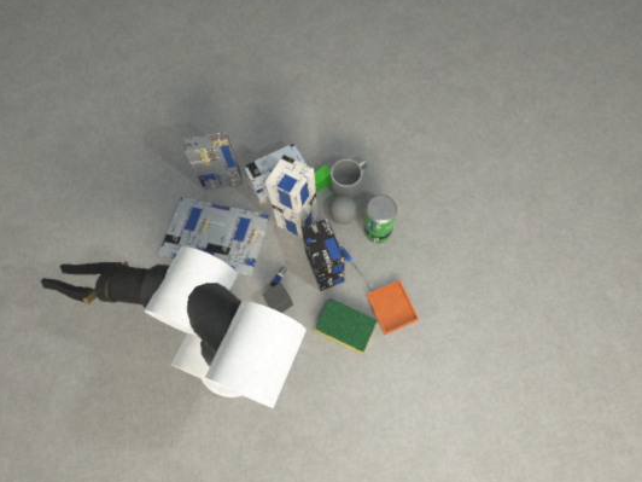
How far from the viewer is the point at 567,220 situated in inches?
44.99

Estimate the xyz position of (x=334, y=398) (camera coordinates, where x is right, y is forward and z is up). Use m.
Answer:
(0.029, 1.024, -0.308)

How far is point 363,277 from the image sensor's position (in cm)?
110.3

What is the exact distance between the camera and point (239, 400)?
1.03 m

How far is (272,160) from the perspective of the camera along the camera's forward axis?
114.2 cm

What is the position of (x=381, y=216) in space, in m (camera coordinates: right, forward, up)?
(0.127, 1.030, 0.051)

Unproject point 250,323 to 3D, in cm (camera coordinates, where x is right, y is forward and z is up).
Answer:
(-9.7, 71.4, -11.2)

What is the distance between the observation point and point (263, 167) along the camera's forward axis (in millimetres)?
1136

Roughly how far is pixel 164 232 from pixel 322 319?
16.58 inches

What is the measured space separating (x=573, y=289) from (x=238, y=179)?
2.609 feet

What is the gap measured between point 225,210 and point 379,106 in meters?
0.48

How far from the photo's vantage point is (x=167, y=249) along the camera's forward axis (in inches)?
44.94

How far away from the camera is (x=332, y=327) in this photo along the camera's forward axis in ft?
3.43

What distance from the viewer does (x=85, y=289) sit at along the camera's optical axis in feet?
2.87

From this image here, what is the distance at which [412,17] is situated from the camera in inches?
54.79
